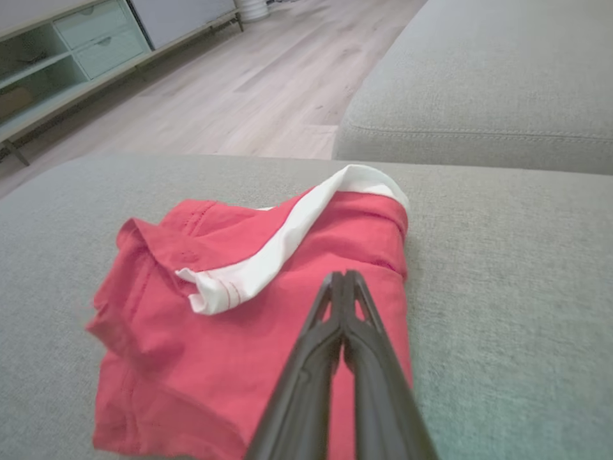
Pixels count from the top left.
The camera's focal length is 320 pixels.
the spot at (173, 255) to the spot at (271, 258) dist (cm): 5
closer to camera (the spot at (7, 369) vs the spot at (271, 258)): spot at (271, 258)
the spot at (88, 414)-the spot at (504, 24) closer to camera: spot at (88, 414)
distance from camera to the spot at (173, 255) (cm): 16
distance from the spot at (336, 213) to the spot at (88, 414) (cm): 17
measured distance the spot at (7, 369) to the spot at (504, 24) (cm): 74
